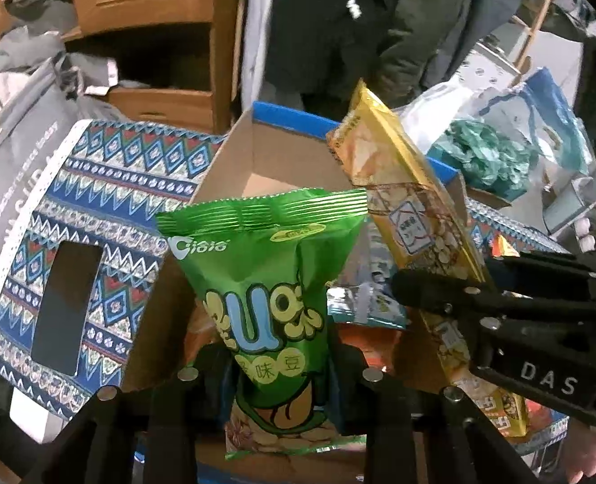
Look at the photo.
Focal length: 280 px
[request] From this vantage point, how far off is point column 86, row 182 (centimetres)? Leave out the unit.
[reply] 28.8
[request] Using depth, how far is point column 448, row 230 from point column 125, row 272 (centimetres)? Leave out the unit.
[reply] 30.1
[request] Taking point column 448, row 230 as the closer one, how much farther is point column 176, row 296 (centimetres)? Leave out the unit.
[reply] 7.8
[request] Compute the depth of point column 208, row 81 in camera coordinates. I need it in centimetres. Leave out the unit.
[reply] 63.0
